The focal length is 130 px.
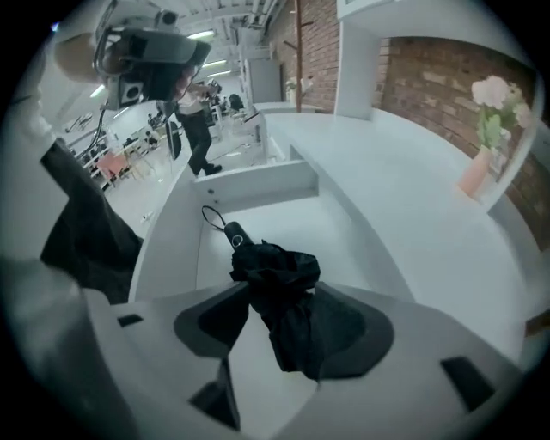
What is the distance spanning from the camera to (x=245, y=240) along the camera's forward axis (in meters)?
0.206

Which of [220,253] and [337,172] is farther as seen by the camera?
[220,253]

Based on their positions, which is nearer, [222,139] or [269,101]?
[269,101]

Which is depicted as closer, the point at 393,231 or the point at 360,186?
the point at 393,231

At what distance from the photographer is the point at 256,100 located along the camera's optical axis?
1803 mm

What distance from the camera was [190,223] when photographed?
0.765 feet

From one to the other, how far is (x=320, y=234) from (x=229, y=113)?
4.247m

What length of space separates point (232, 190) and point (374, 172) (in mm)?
297

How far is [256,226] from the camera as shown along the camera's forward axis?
27.9cm

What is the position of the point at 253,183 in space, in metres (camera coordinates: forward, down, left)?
(0.309, -0.090, 0.062)

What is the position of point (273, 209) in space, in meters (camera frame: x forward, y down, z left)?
(0.306, -0.026, 0.011)

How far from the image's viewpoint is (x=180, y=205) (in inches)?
8.14

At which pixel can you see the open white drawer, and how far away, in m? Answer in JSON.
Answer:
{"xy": [258, 181], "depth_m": 0.309}

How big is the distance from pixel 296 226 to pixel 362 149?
0.224 meters

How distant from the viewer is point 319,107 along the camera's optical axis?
101.7 cm

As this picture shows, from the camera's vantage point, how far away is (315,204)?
31.1 centimetres

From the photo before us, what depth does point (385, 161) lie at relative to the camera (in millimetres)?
196

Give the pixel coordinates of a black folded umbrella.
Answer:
(278,287)

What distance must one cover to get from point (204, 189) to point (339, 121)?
0.551 metres
